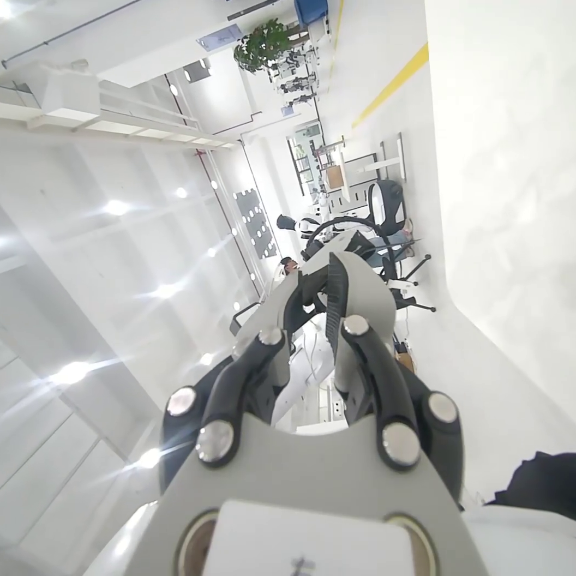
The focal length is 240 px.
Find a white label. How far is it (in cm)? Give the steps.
Location: (257, 539)
Edges: (213, 538), (408, 538)
Size in the image = 408 - 213 = 195 px
Real size ≈ 3.8 cm
Distance from the camera = focal length * real size / size in the image = 240 * 3.8 / 195 = 4.7 cm
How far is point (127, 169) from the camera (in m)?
4.768
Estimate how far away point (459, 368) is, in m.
2.260
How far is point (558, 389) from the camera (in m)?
0.281
